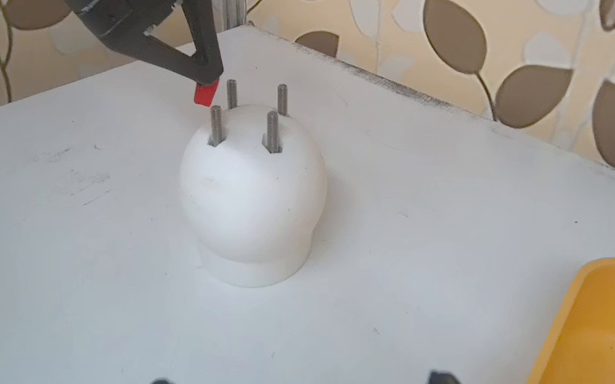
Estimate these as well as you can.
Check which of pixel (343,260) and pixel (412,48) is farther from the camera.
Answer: pixel (412,48)
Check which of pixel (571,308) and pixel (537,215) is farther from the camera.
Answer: pixel (537,215)
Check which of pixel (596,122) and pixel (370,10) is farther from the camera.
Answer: pixel (370,10)
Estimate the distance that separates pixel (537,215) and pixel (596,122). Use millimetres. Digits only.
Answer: 160
